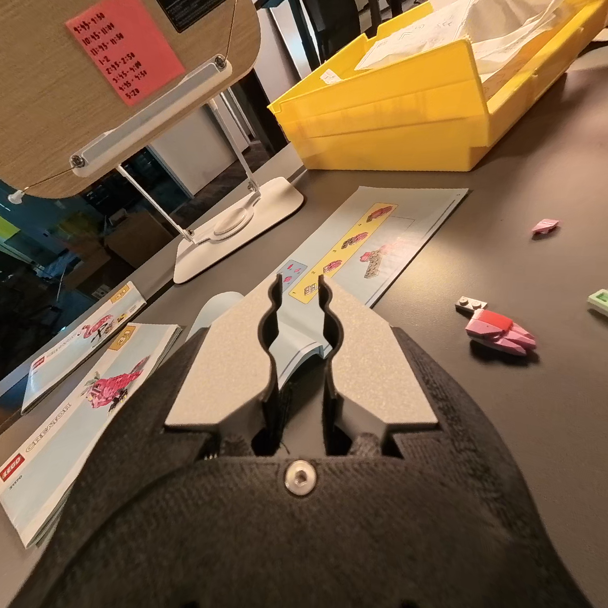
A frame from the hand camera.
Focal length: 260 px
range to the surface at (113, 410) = 0.25 m
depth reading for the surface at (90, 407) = 0.27 m
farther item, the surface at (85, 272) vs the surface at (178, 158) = the surface at (178, 158)
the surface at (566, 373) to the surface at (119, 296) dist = 0.55 m
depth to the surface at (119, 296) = 0.44 m
